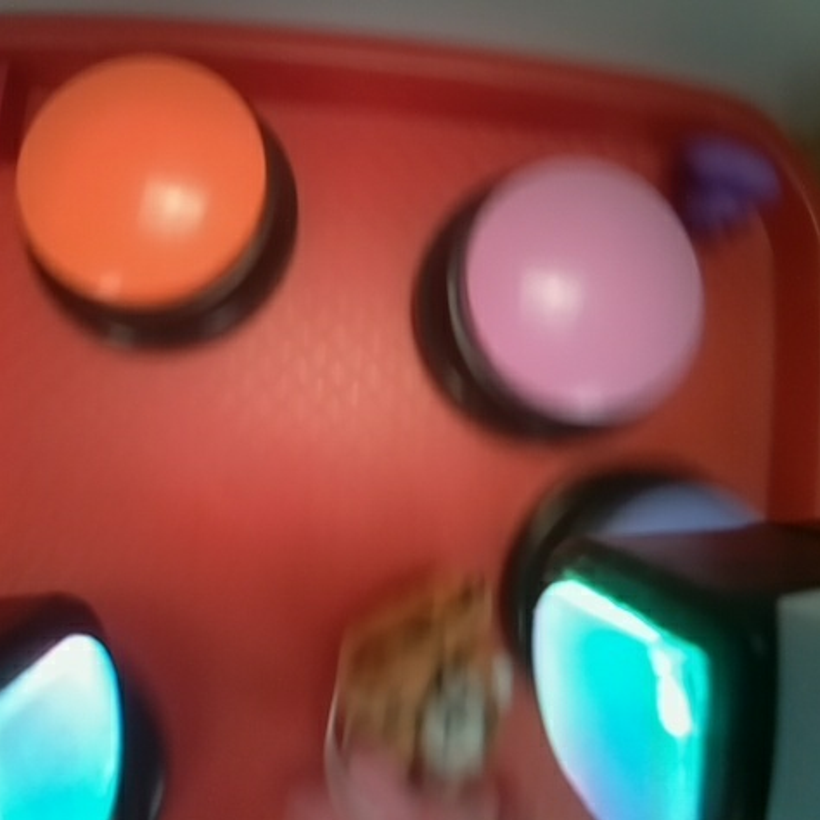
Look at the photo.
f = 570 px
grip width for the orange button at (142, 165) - 7 cm
